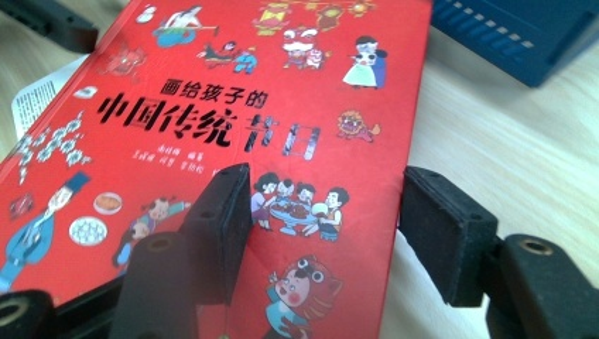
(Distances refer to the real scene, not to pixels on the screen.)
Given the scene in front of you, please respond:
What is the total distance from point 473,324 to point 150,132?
14.4 cm

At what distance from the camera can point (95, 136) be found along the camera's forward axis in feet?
0.427

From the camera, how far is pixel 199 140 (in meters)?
0.118

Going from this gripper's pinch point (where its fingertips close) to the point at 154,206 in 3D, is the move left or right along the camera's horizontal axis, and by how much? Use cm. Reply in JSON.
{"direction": "left", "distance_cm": 5.7}

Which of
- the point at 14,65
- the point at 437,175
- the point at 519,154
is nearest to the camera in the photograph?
the point at 437,175

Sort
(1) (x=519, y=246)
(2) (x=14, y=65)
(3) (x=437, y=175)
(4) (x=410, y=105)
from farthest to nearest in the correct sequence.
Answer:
(2) (x=14, y=65) → (4) (x=410, y=105) → (3) (x=437, y=175) → (1) (x=519, y=246)

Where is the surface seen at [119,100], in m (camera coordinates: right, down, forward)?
(-0.084, -0.032, 0.143)

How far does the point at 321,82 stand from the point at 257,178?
5.2cm

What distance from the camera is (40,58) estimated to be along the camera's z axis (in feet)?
0.684

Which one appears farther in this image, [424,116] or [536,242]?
[424,116]

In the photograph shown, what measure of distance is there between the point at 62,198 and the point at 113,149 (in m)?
0.025

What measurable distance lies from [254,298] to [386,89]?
0.089 m

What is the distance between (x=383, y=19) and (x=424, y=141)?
63 mm

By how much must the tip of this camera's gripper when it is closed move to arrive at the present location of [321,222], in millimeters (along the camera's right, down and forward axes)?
(-2, 8, -19)

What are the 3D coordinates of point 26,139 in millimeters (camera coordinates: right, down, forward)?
(-123, -14, 138)

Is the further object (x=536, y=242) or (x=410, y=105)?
(x=410, y=105)

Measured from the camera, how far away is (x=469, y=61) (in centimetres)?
15.9

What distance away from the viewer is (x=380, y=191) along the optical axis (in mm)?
96

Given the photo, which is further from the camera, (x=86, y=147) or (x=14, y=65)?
(x=14, y=65)

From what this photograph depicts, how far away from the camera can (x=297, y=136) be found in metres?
0.111

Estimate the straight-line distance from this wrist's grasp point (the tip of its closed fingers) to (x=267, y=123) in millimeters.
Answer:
34

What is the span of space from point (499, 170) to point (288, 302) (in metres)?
0.109

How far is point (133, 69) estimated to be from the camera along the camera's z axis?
6.14 inches

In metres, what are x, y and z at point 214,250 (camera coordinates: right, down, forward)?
(-0.018, 0.018, 0.067)

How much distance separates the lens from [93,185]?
11.2 cm

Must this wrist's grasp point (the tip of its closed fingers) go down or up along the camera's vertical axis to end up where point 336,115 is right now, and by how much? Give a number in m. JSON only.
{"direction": "up", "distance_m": 0.029}

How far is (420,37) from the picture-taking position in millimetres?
136
